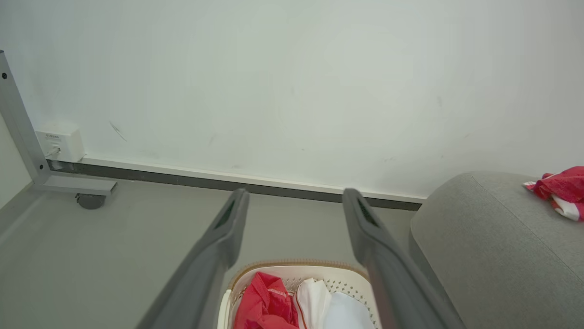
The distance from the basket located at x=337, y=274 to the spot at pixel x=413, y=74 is 56 cm.
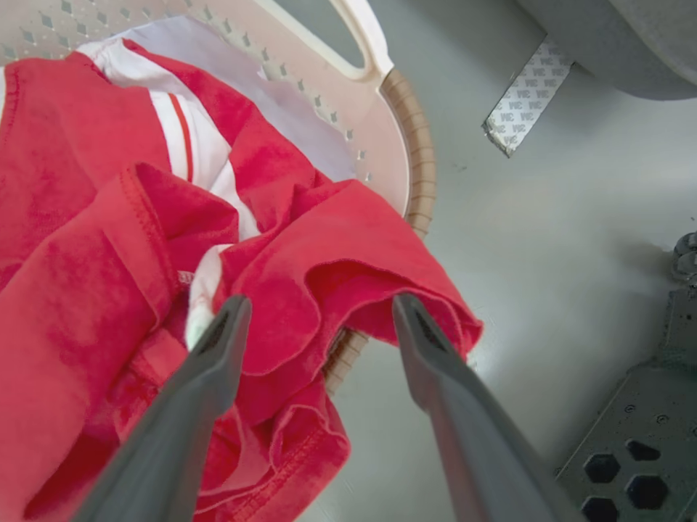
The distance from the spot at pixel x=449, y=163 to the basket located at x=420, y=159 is 20 cm.
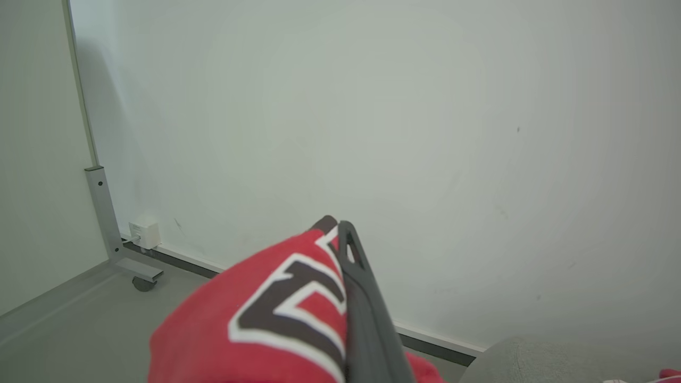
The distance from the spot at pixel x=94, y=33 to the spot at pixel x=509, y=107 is 110 cm.
